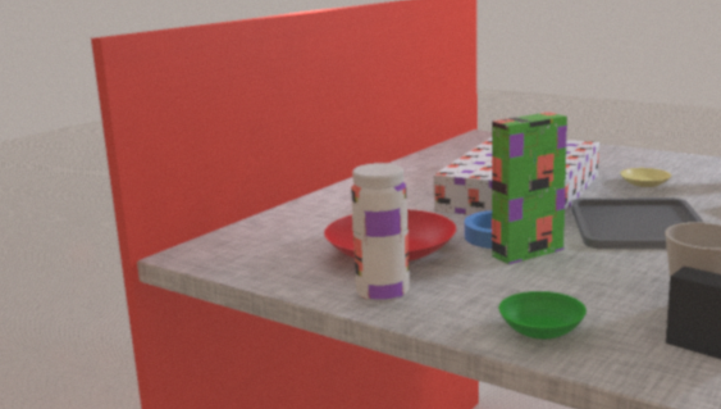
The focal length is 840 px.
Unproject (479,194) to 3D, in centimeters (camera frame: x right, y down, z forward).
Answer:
(17.9, -1.5, 124.2)

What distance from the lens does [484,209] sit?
1245mm

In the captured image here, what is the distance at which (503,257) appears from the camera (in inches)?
41.93

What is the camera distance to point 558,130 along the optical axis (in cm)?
104.4

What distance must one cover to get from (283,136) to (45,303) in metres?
1.754

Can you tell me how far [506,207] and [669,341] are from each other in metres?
0.282

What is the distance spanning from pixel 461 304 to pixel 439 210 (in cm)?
34.4

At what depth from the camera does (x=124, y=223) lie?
1.118 meters

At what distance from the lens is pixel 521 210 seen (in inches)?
41.23

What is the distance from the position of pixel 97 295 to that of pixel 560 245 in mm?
2076

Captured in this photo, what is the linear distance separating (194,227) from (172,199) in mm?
60

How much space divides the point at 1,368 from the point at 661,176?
1848 mm

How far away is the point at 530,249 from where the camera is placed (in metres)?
1.071

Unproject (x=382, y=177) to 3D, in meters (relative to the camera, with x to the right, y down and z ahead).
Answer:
(0.025, -0.030, 0.924)

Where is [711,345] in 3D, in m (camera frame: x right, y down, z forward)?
(0.345, 0.139, 0.799)

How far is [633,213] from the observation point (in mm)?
1221

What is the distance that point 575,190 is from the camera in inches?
50.99

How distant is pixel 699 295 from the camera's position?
0.794m
